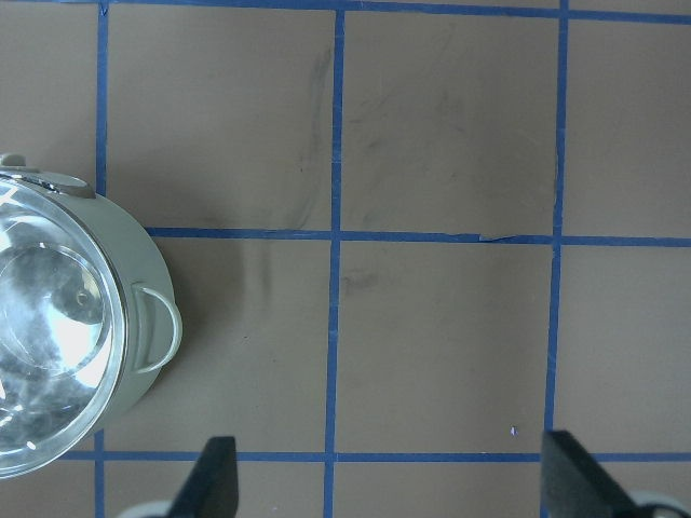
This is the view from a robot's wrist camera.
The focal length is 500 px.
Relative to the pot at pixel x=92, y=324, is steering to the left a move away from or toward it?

Toward.

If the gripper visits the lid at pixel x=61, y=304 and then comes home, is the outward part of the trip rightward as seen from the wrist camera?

No.

